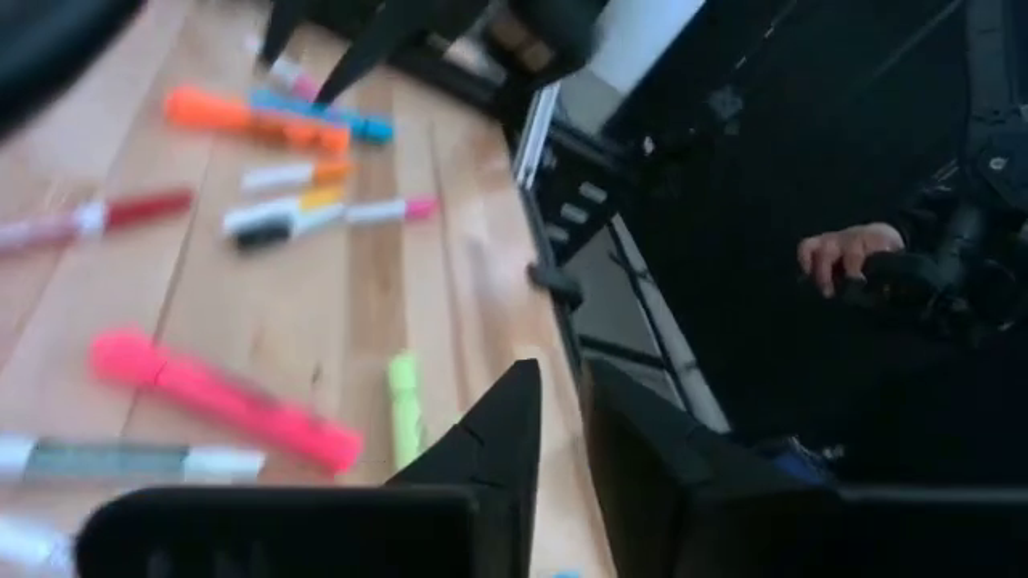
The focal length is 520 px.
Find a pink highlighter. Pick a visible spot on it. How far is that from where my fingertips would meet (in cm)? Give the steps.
Where the fingertips would meet: at (565, 384), depth ≈ 11.0 cm
Pink highlighter: at (130, 360), depth ≈ 21.9 cm
Forward = object depth - fingertip depth = 21.9 - 11.0 = 10.9 cm
Right of the fingertips ≈ -17.4 cm
Down from the fingertips ≈ 0.9 cm
Distance = √(forward² + right² + down²) = √(10.9² + (-17.4)² + 0.9²) = 20.6 cm
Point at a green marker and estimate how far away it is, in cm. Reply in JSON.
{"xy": [405, 363], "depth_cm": 30.2}
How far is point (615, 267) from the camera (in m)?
2.538
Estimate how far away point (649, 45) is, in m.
3.076
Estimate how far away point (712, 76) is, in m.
2.518
